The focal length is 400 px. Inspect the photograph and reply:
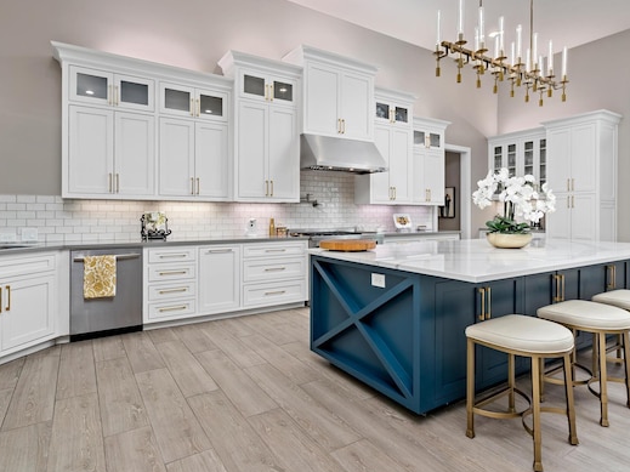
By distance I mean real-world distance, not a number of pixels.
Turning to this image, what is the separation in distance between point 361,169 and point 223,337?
2.75 metres

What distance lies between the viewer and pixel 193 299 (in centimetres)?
418

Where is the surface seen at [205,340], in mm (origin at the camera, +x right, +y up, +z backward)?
(-1012, -968, -3666)

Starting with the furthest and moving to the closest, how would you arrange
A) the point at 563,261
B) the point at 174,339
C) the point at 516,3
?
the point at 516,3 → the point at 174,339 → the point at 563,261

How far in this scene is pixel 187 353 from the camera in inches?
130

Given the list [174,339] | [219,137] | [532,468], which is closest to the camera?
[532,468]

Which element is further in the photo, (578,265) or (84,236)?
(84,236)

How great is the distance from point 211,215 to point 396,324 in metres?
3.12

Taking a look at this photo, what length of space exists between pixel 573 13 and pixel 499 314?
538 centimetres

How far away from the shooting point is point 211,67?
4858mm

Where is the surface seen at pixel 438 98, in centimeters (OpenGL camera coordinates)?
(226, 250, -723)

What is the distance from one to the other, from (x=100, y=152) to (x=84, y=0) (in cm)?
164

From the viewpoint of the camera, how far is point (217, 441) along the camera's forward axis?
1991 mm

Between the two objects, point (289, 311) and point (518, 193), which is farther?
point (289, 311)

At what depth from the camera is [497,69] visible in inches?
144

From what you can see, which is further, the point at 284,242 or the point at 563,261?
the point at 284,242

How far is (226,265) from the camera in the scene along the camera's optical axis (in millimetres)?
4359

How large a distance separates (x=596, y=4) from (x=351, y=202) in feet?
14.0

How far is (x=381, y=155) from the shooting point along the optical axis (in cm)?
559

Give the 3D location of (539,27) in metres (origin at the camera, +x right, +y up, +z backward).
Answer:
(3.42, 3.18, -6.03)

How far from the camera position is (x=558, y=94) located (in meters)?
6.90

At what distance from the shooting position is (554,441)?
196 cm

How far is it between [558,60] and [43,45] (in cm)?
784
